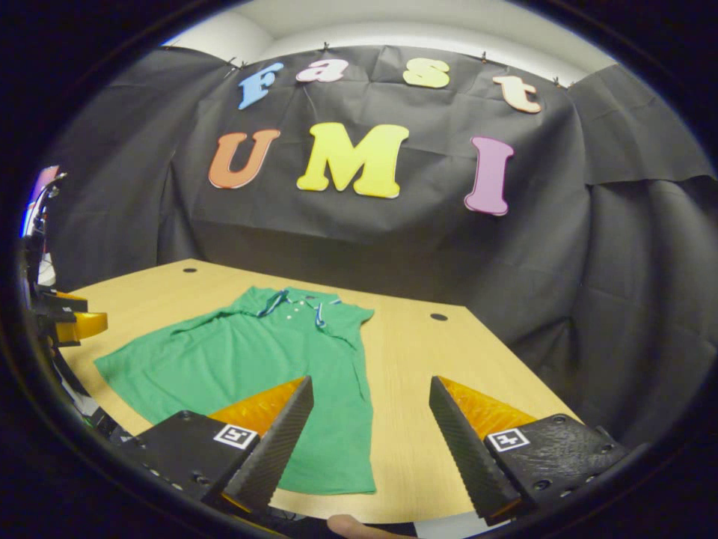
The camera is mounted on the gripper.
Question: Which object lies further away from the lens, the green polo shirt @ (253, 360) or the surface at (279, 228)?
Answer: The surface at (279, 228) is further away.

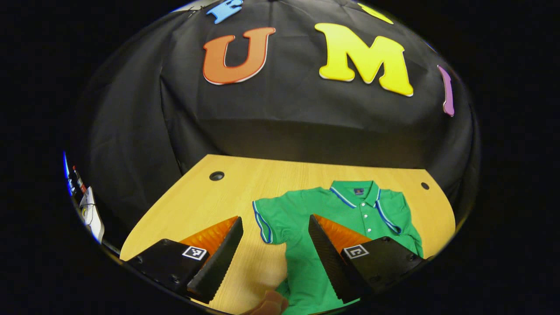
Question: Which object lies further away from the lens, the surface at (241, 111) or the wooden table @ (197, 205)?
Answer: The surface at (241, 111) is further away.

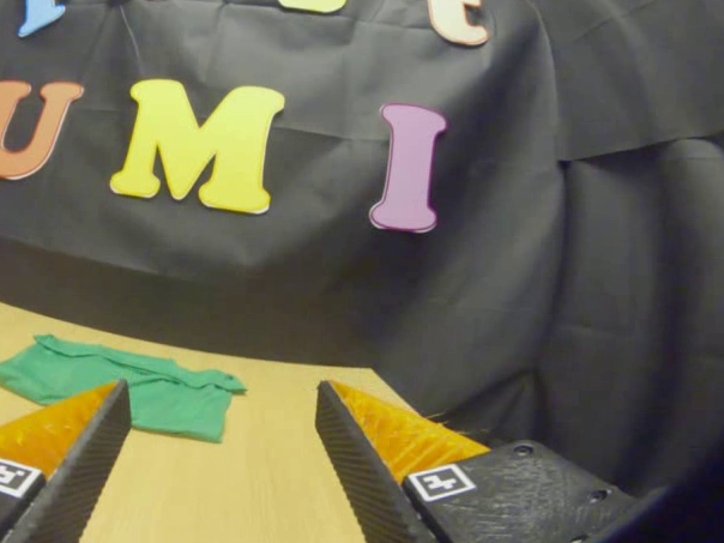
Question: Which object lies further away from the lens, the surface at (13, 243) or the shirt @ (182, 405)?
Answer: The surface at (13, 243) is further away.

